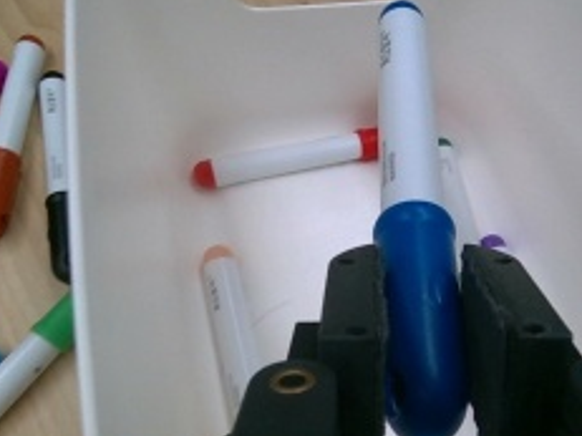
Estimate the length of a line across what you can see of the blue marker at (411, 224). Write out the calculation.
True size ≈ 1.8 cm
Edge pixels: (375, 227), (451, 221)
Size in the image = √((451 - 375)² + (227 - 221)²) = 76 px
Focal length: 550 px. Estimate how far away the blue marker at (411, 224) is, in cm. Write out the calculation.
Depth = focal length × true size / size in the image = 550 × 1.8 / 76 = 13.0 cm
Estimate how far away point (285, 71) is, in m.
0.267
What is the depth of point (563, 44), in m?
0.226
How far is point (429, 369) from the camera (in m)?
0.094
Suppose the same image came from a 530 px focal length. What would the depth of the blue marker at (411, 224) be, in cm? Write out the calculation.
Depth = focal length × true size / size in the image = 530 × 1.8 / 76 = 12.6 cm
